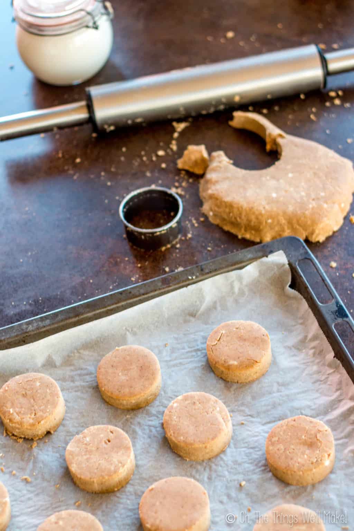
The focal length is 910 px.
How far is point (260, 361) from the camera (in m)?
0.649
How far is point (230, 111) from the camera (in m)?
0.899
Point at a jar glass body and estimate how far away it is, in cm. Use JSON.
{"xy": [67, 52], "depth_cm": 89.2}
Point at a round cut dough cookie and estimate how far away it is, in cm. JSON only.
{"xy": [300, 450], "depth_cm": 60.8}
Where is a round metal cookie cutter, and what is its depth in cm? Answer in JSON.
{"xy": [151, 204], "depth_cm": 78.8}
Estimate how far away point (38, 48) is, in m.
0.887
